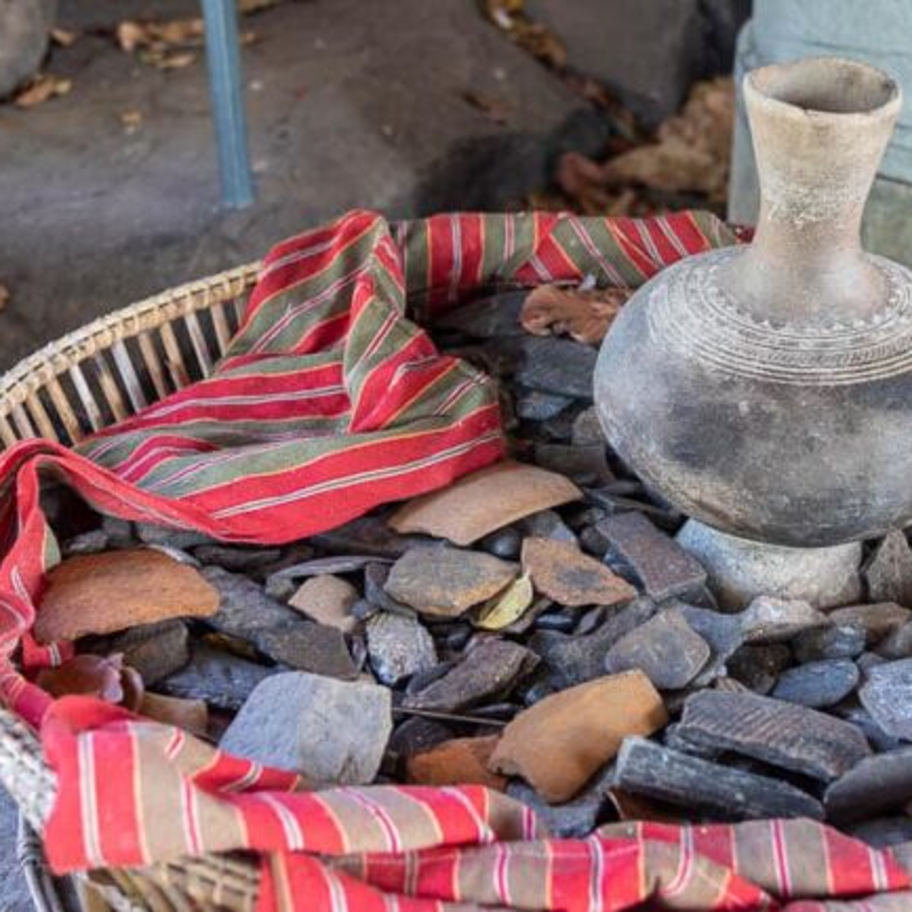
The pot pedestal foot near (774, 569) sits 1098 millimeters from the camera.
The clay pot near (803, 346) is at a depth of 994 millimeters.
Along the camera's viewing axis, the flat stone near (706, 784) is 950 millimeters out.
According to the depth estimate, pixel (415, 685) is 1051 millimeters from the camera.
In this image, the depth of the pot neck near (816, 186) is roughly 975 millimeters.
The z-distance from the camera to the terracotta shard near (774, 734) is 972 millimeters.
